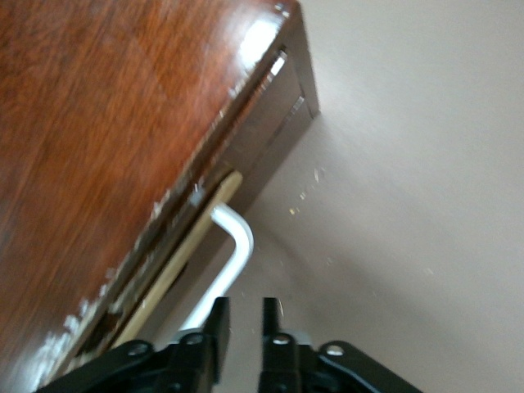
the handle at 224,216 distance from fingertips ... 5.5 cm.
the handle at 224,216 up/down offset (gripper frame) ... 5.3 cm up.
